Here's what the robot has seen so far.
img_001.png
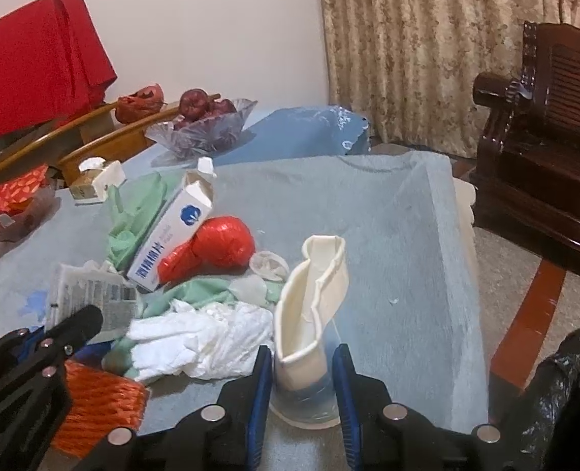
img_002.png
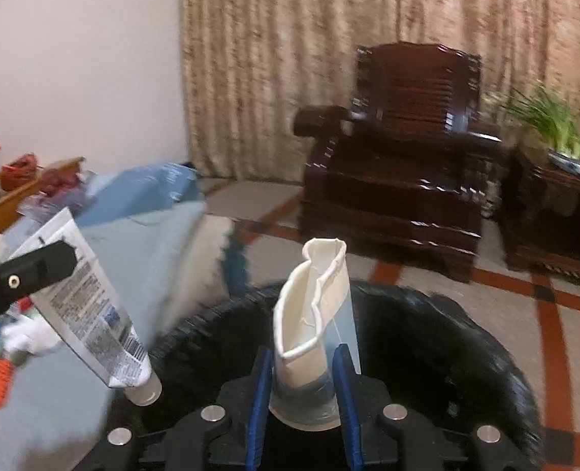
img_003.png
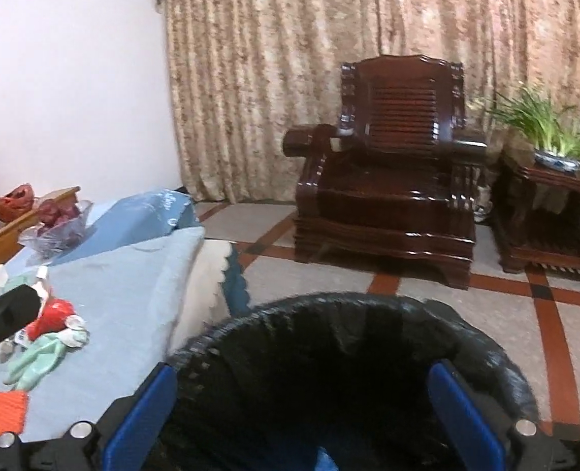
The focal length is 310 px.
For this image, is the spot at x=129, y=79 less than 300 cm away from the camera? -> yep
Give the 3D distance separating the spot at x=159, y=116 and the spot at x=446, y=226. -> 233.8 cm
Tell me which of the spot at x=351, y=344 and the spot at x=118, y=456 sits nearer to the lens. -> the spot at x=118, y=456
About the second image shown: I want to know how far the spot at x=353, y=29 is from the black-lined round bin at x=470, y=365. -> 197.7 cm
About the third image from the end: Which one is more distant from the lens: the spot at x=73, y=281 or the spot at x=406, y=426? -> the spot at x=73, y=281
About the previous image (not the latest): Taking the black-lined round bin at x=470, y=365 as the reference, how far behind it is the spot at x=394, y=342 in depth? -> 6.8 cm
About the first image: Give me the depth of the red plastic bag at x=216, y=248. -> 25.9 cm
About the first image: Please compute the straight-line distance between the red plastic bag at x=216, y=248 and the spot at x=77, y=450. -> 19.4 cm
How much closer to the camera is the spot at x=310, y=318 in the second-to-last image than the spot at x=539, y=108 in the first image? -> 95.7 cm
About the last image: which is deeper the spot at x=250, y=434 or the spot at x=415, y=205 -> the spot at x=415, y=205
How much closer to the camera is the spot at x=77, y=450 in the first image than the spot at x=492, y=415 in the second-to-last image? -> 5.0 cm
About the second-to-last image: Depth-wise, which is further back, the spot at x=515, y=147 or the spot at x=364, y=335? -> the spot at x=515, y=147
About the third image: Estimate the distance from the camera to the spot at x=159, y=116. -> 235.6 cm
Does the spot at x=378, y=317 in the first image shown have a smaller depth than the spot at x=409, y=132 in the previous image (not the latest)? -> yep
